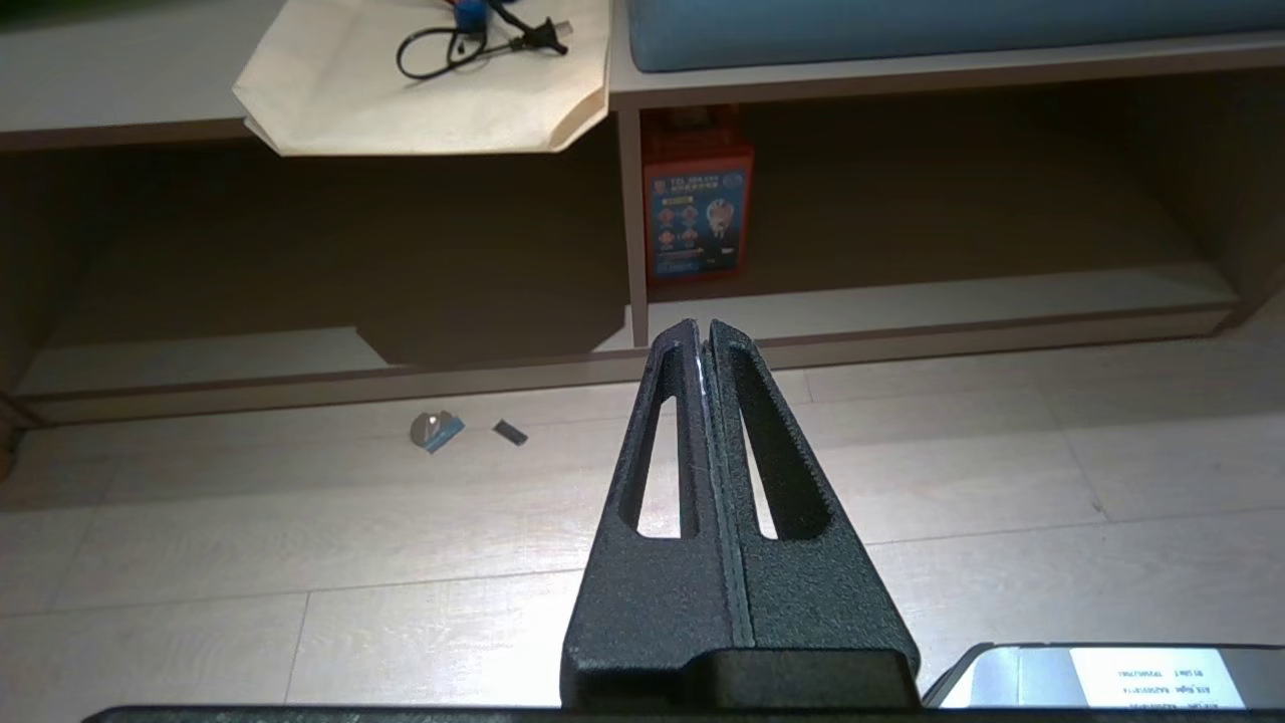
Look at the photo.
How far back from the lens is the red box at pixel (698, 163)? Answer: 74.6 centimetres
